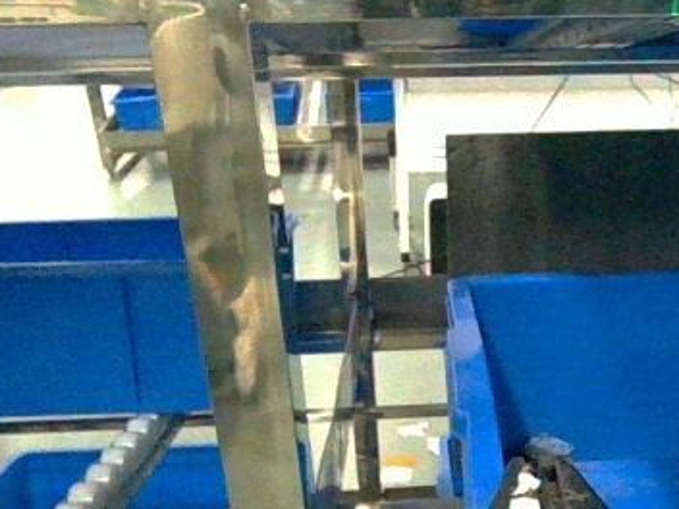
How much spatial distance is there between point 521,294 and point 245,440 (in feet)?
0.974

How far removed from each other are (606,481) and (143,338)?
18.81 inches

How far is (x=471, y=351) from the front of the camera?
1.525ft

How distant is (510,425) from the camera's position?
24.37 inches

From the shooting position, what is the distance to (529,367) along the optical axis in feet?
1.986

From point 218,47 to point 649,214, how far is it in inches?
16.16

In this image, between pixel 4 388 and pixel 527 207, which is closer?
pixel 527 207

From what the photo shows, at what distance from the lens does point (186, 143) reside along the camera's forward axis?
1.021ft

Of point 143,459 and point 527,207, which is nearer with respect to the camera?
point 527,207

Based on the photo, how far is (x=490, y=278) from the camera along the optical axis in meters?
0.600

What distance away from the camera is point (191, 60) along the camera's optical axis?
0.298m

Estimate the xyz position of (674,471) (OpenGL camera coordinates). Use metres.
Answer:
(0.271, -0.177, -0.594)

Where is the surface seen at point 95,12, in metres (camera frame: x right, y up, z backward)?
(-0.084, 0.084, -0.297)

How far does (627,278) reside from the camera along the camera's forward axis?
22.93 inches

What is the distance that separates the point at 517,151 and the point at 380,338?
24.02 inches

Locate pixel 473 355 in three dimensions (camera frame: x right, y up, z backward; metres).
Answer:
(0.080, -0.060, -0.458)

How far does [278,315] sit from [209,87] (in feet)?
0.320

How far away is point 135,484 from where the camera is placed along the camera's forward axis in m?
0.766

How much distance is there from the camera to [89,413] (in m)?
0.851

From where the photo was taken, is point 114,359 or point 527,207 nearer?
point 527,207

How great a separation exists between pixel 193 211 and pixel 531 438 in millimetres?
403
